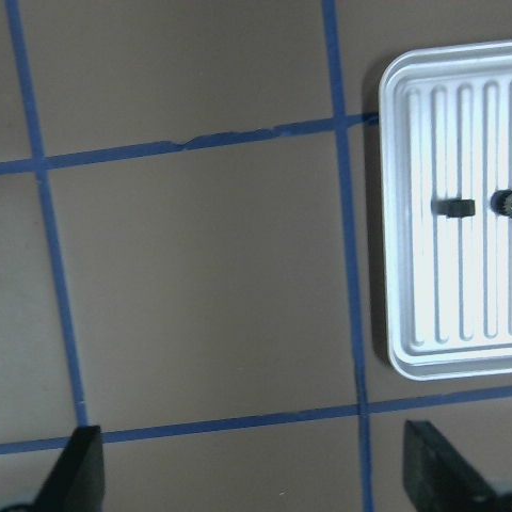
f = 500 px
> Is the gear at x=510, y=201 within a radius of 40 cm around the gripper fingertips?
Yep.
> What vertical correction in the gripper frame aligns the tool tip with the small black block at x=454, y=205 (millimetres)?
It's 72 mm up in the gripper's frame.
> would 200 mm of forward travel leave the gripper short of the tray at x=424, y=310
Yep.
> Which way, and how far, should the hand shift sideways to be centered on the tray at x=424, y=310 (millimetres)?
Estimate: 161 mm to the right.
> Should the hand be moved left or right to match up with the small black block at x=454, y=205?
Right, I think.
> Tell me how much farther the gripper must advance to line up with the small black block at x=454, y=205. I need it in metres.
0.234 m from the fingertips.
